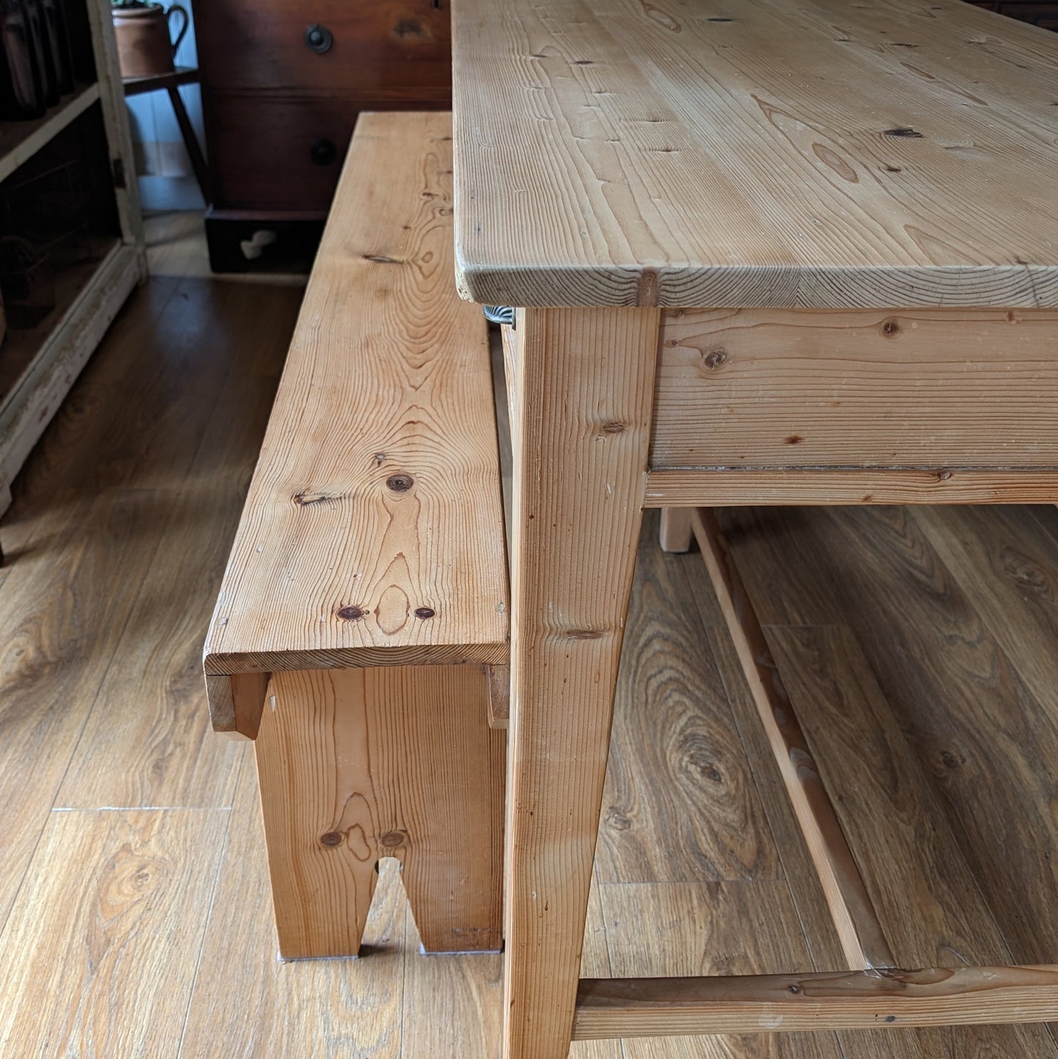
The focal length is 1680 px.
With the gripper opened to 0.3 ft, will the bench leg near <382, 805> fit between the fingers?
Answer:
No.
What is the depth value of the bench leg near <382, 805>?
Answer:
Depth: 5.7 ft.
What's the camera's distance to the drawer front near <277, 151>?
Answer:
Around 11.6 ft.
How much distance lies between the drawer front near <277, 151> and the bench leg near <382, 805>, point to point?
Answer:
Just about 7.0 ft.
